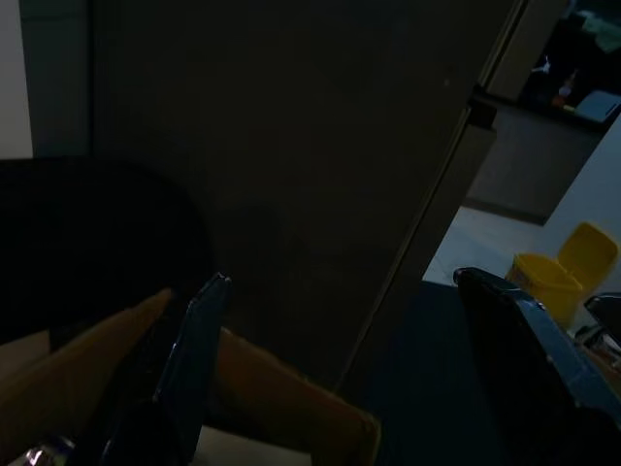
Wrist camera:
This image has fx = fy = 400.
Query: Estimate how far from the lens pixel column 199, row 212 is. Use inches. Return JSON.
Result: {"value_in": 22.6}
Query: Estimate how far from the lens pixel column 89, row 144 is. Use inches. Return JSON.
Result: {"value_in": 20.1}
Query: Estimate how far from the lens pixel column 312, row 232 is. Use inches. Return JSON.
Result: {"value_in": 23.8}
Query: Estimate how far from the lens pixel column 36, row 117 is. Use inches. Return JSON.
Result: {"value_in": 15.7}
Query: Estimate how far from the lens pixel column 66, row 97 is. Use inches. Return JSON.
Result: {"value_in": 16.8}
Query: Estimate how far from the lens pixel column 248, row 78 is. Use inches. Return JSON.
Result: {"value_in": 19.4}
